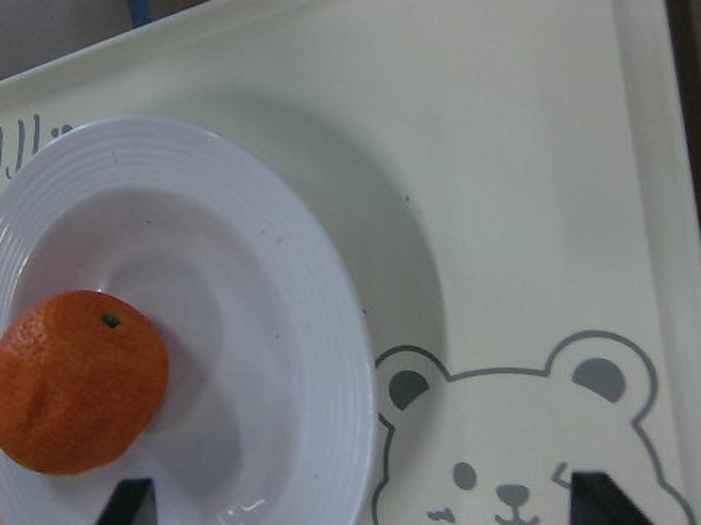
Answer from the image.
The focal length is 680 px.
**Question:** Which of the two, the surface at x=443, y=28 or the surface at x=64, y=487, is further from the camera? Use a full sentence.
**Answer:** Of the surface at x=443, y=28 and the surface at x=64, y=487, the more remote from the camera is the surface at x=64, y=487.

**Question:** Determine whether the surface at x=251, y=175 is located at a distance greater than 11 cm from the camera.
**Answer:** Yes

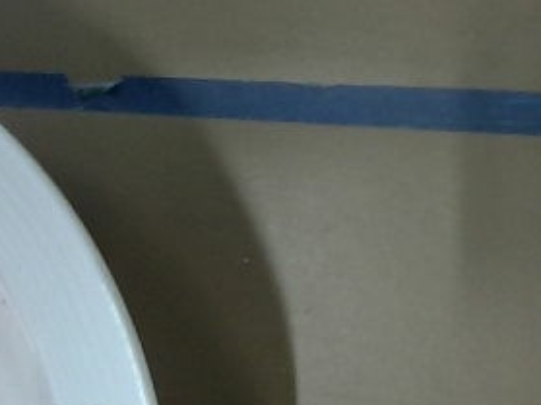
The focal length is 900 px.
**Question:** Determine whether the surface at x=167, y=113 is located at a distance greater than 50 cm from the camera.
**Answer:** No

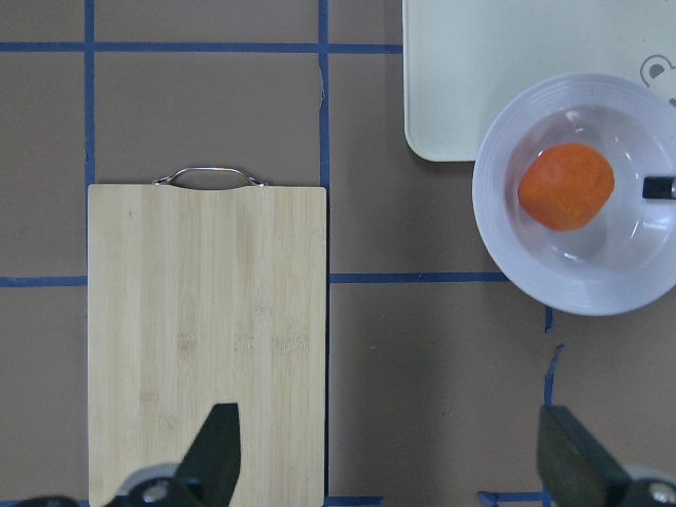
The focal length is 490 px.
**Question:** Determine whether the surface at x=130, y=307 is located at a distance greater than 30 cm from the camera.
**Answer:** Yes

